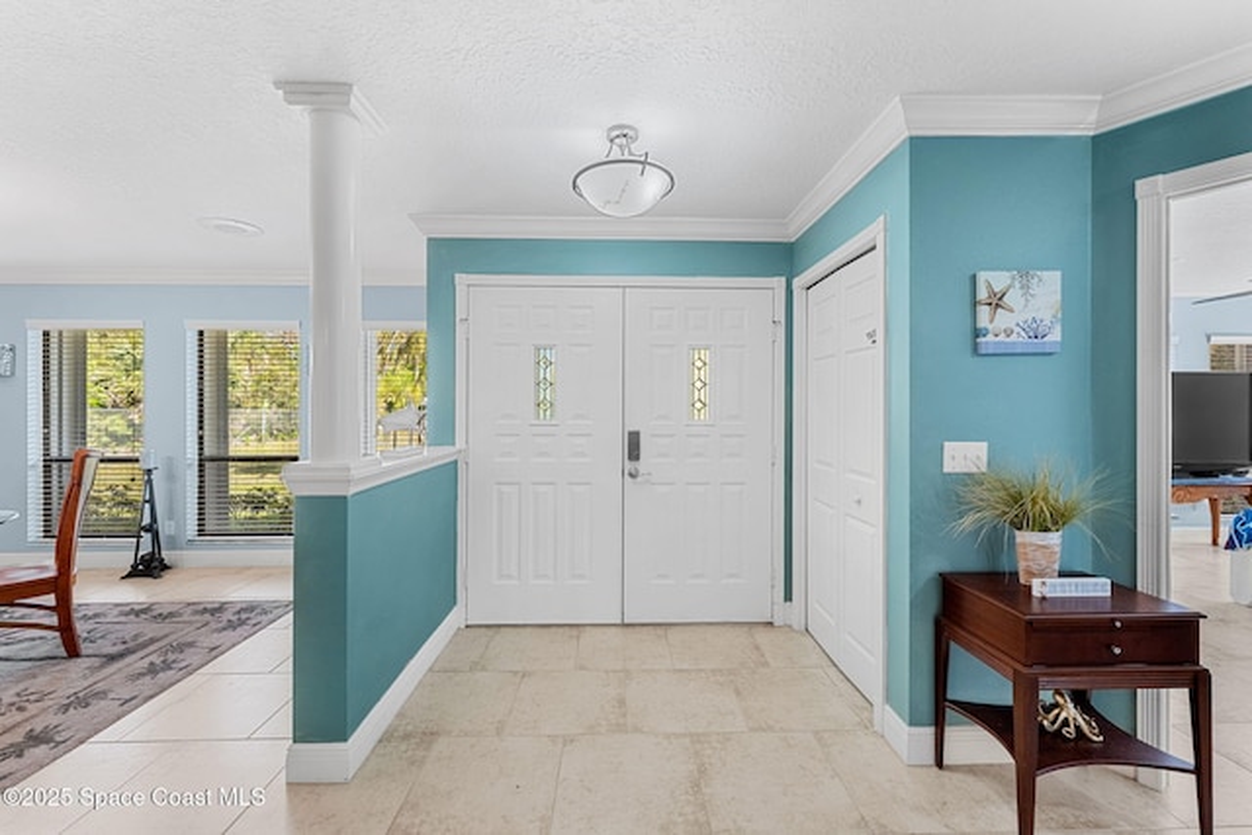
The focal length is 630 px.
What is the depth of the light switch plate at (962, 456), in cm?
237.3
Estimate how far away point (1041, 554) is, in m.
2.141
